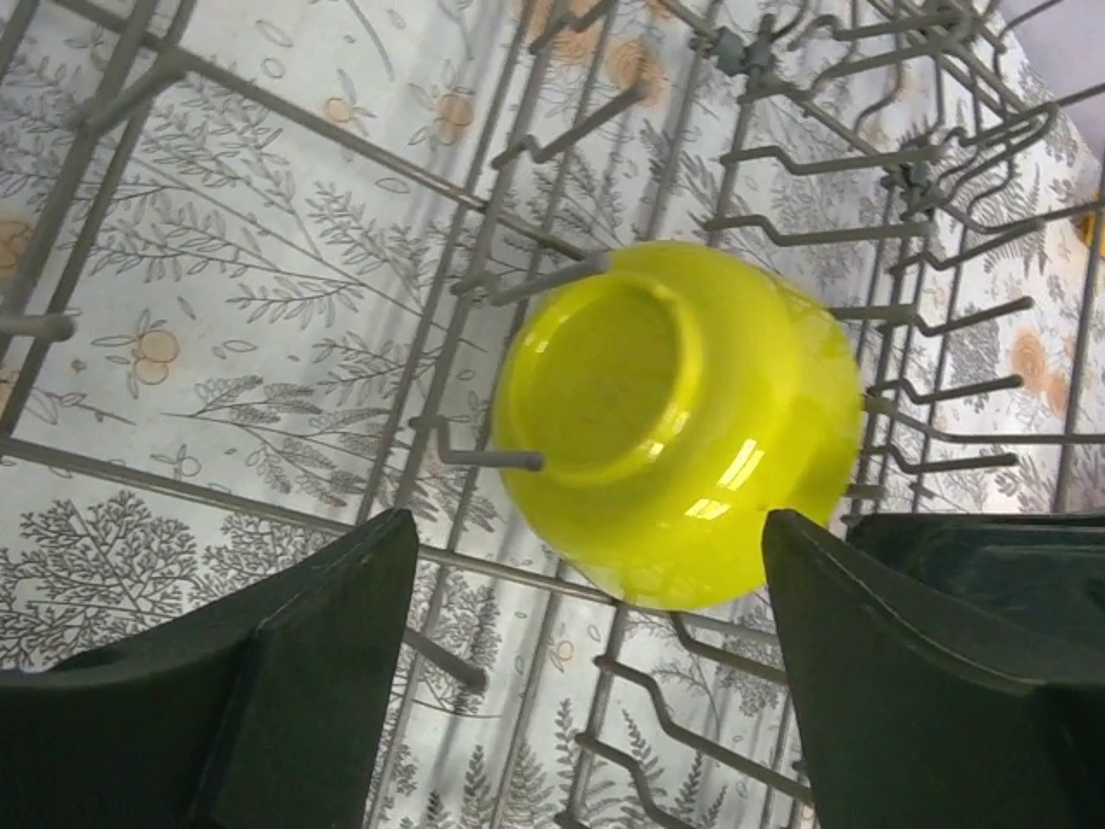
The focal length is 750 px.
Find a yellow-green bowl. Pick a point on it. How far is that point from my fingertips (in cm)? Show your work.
Where the fingertips would meet: at (593, 516), depth ≈ 14.9 cm
Yellow-green bowl: at (679, 379), depth ≈ 18.7 cm
Ahead = object depth − fingertip depth = 18.7 − 14.9 = 3.8 cm
Right of the fingertips ≈ 2.1 cm
Down from the fingertips ≈ -3.0 cm
Straight-line distance = √(ahead² + right² + down²) = √(3.8² + 2.1² + (-3.0)²) = 5.3 cm
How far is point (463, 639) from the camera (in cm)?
26.5
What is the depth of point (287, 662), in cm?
8.7
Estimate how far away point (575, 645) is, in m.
0.289
